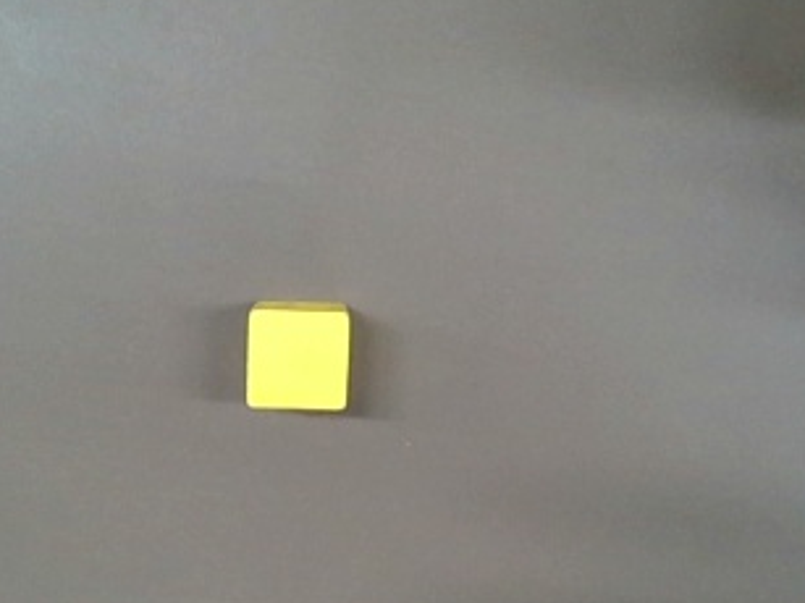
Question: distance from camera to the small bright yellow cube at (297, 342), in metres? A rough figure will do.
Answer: Approximately 0.50 metres.

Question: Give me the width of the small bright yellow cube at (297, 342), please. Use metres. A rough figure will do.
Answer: Approximately 0.05 metres.

